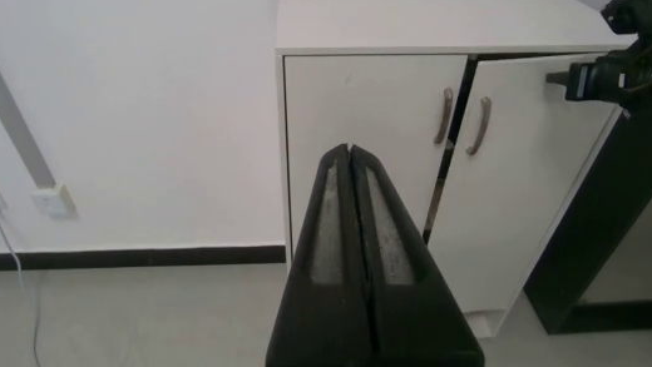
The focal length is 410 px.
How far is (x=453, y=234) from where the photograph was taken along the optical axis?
0.717 metres

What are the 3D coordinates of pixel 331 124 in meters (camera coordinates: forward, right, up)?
(0.539, 0.007, 0.077)

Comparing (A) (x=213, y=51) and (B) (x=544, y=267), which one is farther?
(B) (x=544, y=267)

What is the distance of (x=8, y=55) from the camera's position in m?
0.713

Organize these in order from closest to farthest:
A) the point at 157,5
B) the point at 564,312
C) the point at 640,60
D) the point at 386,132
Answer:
the point at 640,60
the point at 386,132
the point at 157,5
the point at 564,312

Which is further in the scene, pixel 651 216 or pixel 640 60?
pixel 651 216

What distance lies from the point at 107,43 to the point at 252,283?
25.65 inches

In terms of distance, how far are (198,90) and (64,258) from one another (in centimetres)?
63.7

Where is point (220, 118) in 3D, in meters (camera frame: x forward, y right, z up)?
(0.823, -0.214, 0.132)

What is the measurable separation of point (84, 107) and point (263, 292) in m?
0.593

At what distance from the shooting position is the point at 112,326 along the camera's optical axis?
98.0cm

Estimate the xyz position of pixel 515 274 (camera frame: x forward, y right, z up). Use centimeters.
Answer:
(80.8, 36.9, -17.8)

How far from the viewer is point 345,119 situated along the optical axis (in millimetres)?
536

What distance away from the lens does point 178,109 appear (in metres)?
0.804

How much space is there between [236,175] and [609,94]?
0.704 metres

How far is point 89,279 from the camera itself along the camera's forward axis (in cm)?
106.2

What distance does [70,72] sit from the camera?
2.428ft

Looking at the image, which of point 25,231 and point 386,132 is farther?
point 25,231

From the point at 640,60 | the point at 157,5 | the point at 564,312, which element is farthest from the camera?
the point at 564,312

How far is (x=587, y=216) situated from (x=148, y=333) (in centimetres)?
99.7

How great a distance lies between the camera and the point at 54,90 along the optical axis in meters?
0.761

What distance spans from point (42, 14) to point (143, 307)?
68.6cm

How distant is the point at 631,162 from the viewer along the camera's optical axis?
716 millimetres
